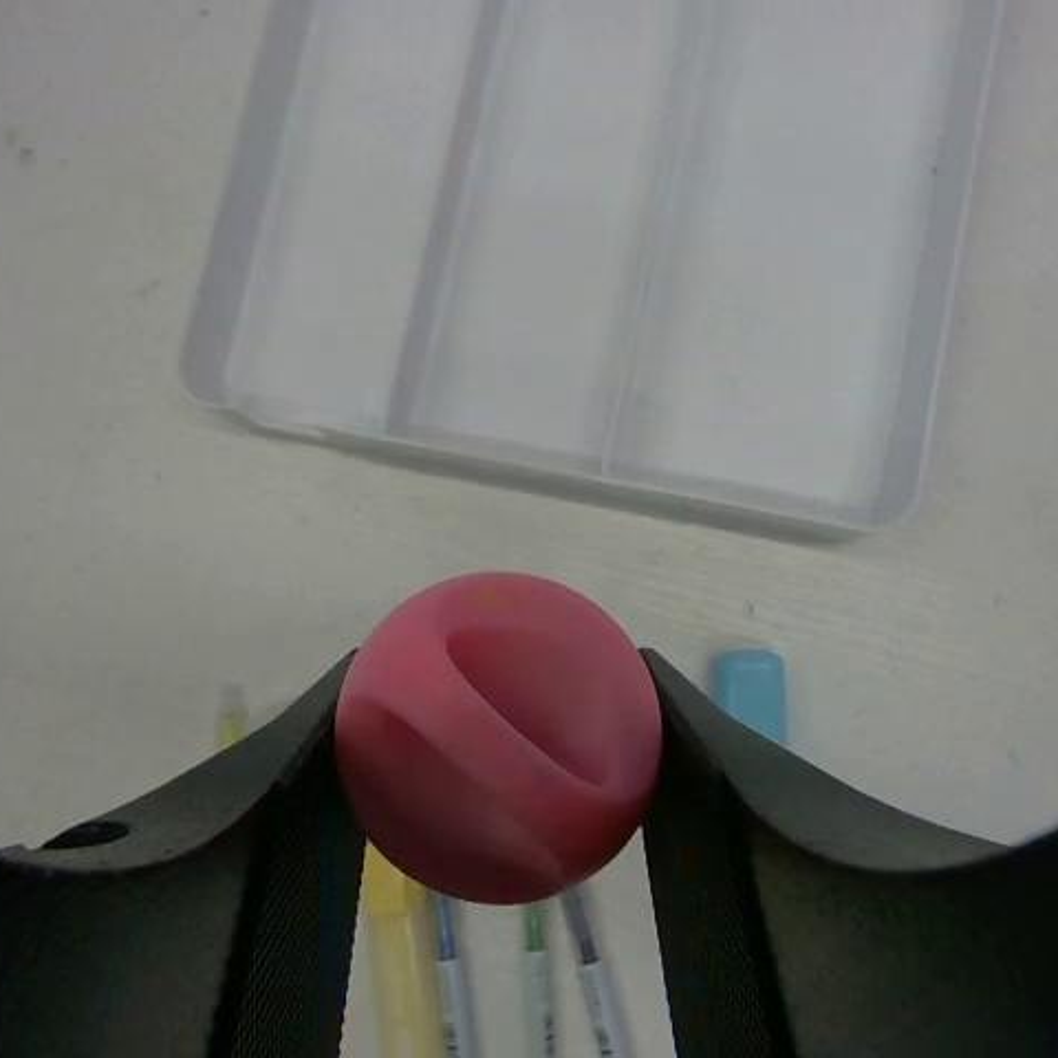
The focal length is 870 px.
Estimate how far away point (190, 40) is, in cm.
36.1
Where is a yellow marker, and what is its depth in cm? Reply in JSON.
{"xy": [395, 902], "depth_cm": 31.2}
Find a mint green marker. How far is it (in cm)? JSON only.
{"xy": [536, 959], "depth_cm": 31.1}
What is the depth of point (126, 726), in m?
0.338
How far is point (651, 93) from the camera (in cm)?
33.7
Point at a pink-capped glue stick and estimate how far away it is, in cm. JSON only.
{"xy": [499, 726], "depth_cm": 10.6}
